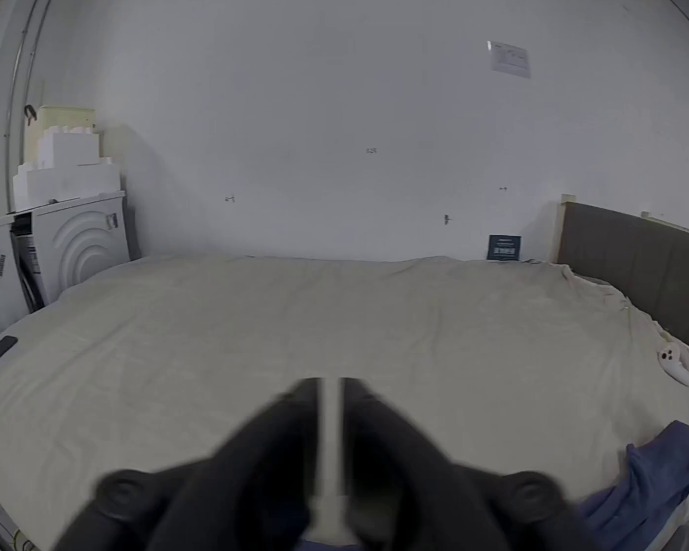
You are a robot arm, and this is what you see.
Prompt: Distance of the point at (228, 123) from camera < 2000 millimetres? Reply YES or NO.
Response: YES

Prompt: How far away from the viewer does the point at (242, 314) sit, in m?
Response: 0.671 metres

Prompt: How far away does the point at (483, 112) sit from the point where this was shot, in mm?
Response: 992 millimetres

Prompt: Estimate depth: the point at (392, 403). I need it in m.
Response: 0.416 metres

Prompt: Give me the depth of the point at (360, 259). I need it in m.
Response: 1.248 metres

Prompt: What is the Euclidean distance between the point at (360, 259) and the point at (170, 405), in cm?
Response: 99.5 centimetres

